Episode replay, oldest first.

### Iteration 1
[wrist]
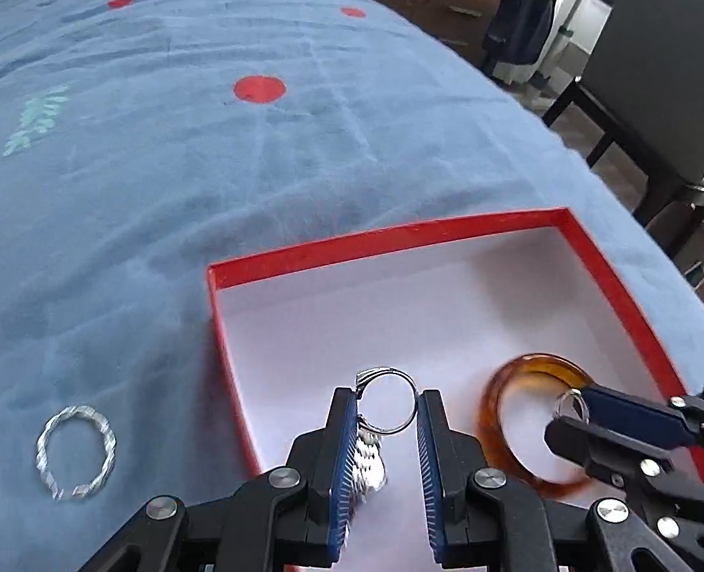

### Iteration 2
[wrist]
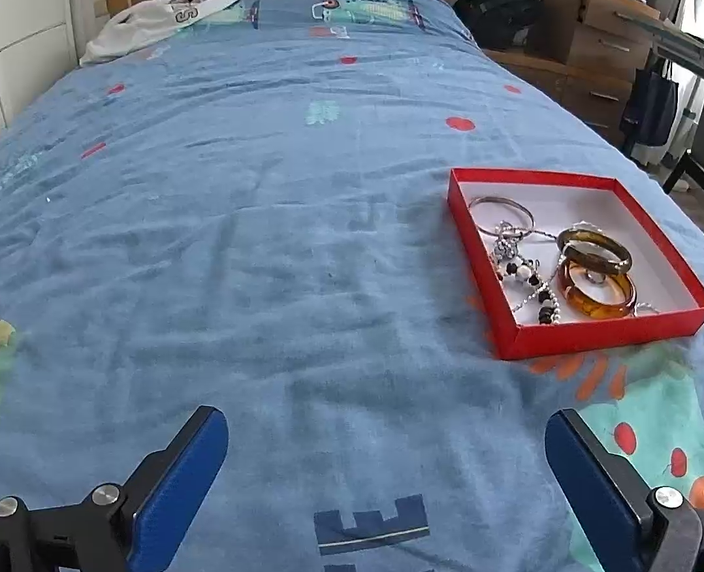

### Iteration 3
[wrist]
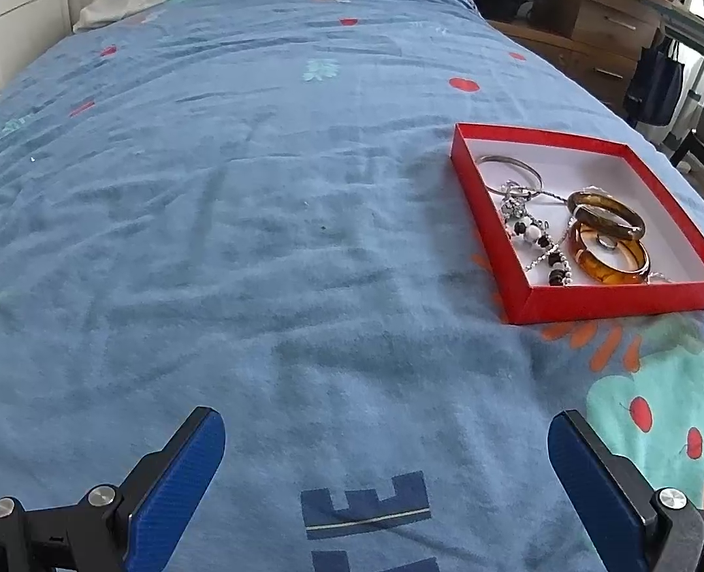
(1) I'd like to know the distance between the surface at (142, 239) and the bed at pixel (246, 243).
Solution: 90 mm
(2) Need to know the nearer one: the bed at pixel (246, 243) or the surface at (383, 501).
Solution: The surface at (383, 501)
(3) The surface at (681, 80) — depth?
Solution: 1114 mm
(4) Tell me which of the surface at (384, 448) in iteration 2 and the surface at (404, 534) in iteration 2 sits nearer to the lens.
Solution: The surface at (404, 534) in iteration 2
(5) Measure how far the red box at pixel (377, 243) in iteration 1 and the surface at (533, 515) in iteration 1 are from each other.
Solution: 141 mm
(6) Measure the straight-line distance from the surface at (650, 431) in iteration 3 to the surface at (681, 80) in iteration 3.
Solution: 1818 mm
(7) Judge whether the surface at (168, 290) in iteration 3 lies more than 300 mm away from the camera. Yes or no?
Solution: No
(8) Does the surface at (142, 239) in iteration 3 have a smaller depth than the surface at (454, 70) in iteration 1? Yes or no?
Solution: Yes
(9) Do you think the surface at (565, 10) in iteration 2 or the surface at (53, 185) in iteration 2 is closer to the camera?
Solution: The surface at (53, 185) in iteration 2
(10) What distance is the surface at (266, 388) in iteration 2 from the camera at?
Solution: 243 mm
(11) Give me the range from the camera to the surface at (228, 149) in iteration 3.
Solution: 349 mm
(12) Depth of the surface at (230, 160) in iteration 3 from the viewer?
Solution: 337 mm
